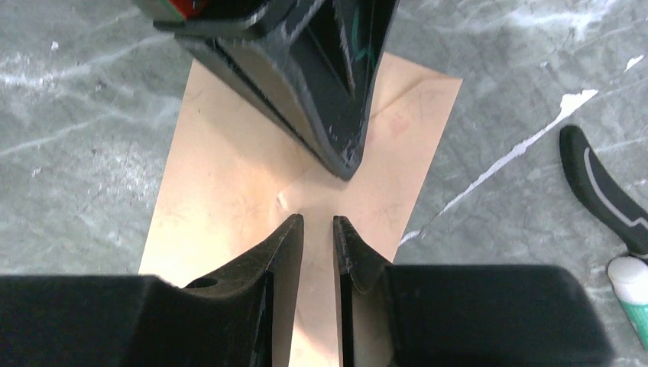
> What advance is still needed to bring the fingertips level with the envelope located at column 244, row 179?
1.3cm
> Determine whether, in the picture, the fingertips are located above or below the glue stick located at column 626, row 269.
above
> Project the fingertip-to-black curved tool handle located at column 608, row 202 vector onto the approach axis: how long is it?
1.8cm
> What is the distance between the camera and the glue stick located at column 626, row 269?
17.9cm
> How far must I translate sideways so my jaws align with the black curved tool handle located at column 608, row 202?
right: 14.8cm
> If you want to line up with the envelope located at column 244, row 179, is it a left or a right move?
left
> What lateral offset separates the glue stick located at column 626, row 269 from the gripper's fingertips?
right: 16.7cm
